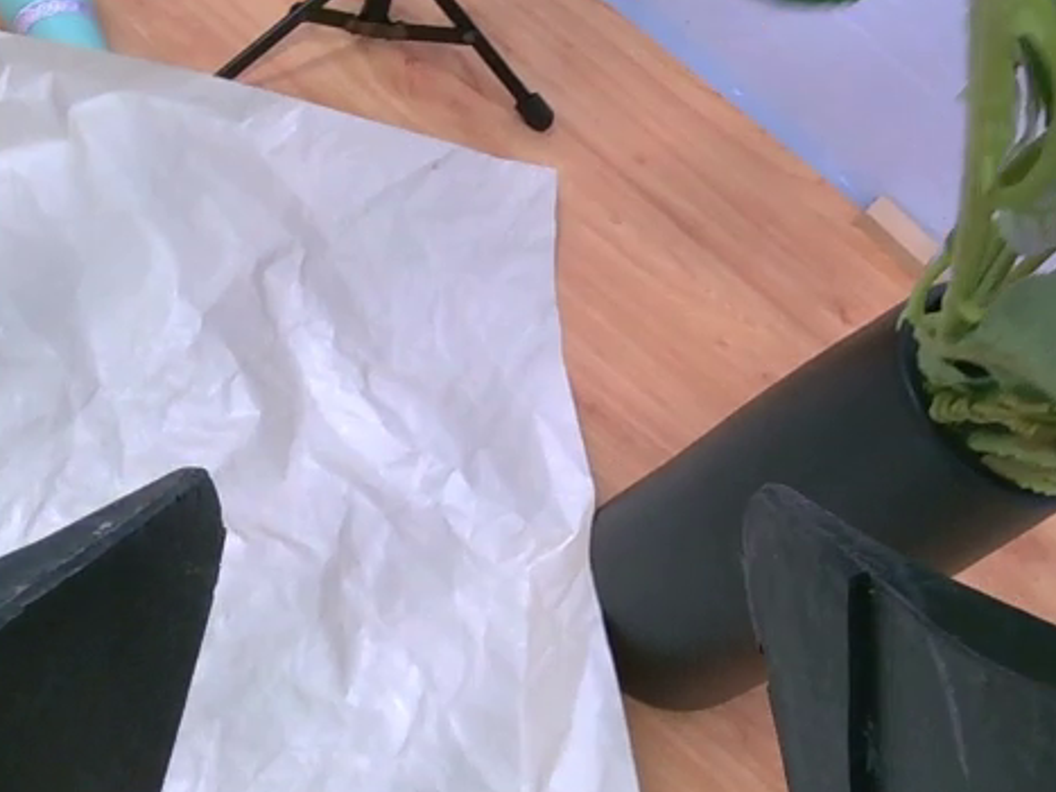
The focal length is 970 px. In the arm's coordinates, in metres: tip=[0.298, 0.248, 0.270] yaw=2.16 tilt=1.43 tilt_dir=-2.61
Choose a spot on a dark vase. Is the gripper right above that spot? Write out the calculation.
Dark vase: pixel (835, 437)
Where the gripper would land: (269, 766)
Gap right in the image ≈ 0.128 m
Gap up in the image ≈ 0.067 m
Image right, in the arm's axes = (cos(yaw), sin(yaw)) = (cos(2.16), sin(2.16)) = (-0.556, 0.831)
Image up, in the arm's axes = (-sin(yaw), cos(yaw)) = (-0.831, -0.556)
Move = gap right × image right + gap up × image up = 0.128 × (-0.556, 0.831) + 0.067 × (-0.831, -0.556) = (-0.127, 0.069) m
Target = tip + move = (0.298, 0.248) + (-0.127, 0.069) = (0.171, 0.317) m
Distance to move = √((-0.127)² + 0.069²) = 0.145 m
Lined up (within 0.02 m)? 0.145 ≥ 0.02, so no
